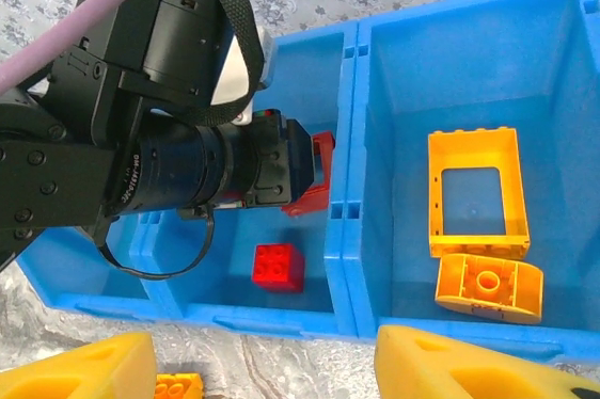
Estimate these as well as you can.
> Is the bright blue bin at (501,57) less than 61 cm away from the gripper tips or not?
yes
> Is the red studs-up brick at (278,264) less than 31 cm away from the gripper tips or not?
yes
